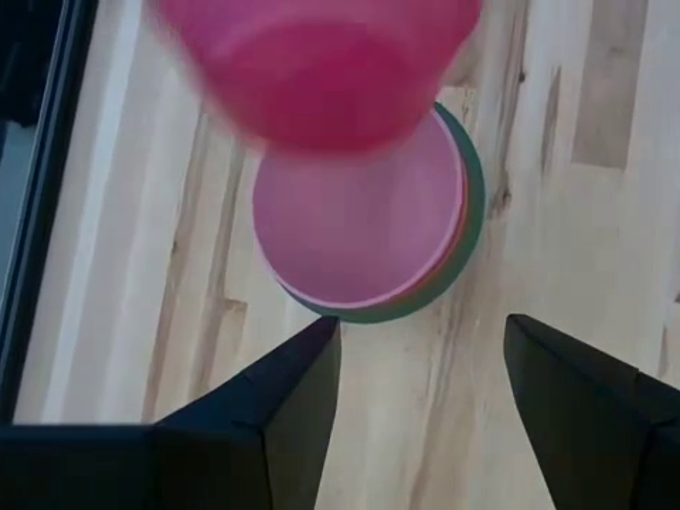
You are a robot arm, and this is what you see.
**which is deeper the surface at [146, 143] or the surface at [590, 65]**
the surface at [146, 143]

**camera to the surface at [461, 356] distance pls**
about 38.1 cm

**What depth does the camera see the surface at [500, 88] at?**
about 39.2 cm

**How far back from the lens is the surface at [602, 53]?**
about 37.4 cm

